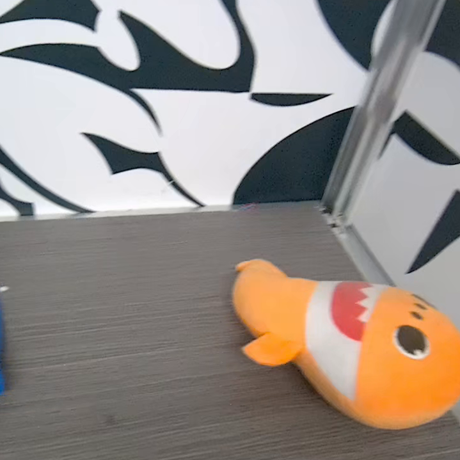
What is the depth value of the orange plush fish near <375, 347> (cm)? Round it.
The depth is 30 centimetres.
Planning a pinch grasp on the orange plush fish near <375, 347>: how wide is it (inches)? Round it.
About 4 inches.
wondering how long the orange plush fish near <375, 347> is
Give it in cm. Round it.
20 centimetres.
